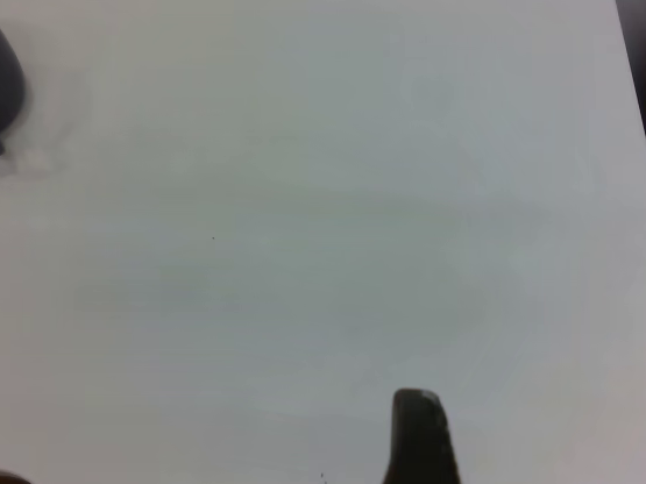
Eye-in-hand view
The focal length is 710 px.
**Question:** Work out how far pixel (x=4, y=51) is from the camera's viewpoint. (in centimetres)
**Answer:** 54

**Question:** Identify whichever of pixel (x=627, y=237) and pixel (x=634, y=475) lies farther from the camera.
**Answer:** pixel (x=627, y=237)

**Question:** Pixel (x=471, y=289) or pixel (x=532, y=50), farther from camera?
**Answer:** pixel (x=532, y=50)

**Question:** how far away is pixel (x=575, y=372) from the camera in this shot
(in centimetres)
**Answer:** 49

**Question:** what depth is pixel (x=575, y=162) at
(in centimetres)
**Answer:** 58

